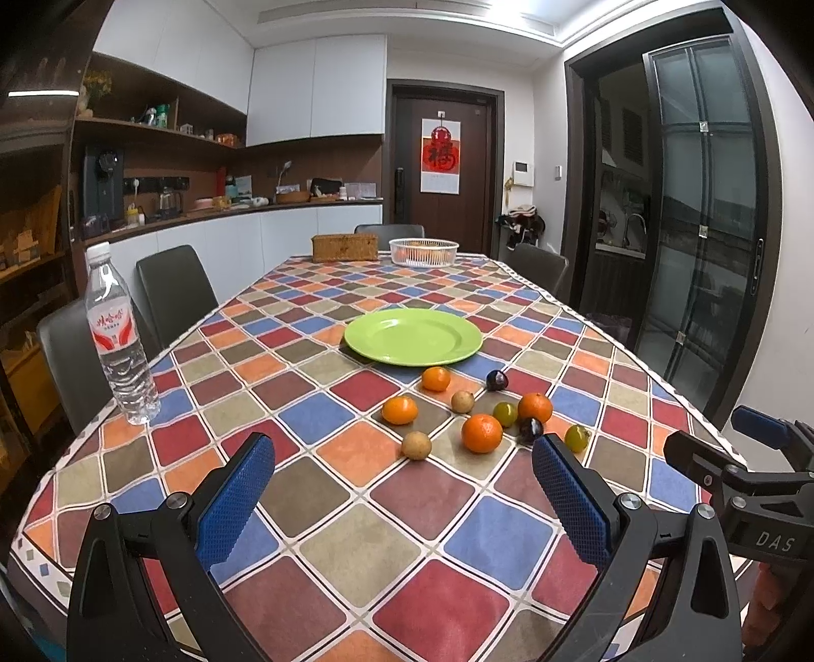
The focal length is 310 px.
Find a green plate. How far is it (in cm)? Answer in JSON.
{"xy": [405, 336], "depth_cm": 52.4}
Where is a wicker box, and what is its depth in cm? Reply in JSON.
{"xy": [329, 247], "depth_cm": 113.0}
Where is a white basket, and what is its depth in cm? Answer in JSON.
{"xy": [405, 251], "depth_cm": 105.8}
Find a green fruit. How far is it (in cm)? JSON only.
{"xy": [504, 412], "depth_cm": 31.7}
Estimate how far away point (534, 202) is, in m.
2.27
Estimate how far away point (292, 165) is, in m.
2.05
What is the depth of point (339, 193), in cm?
212.9
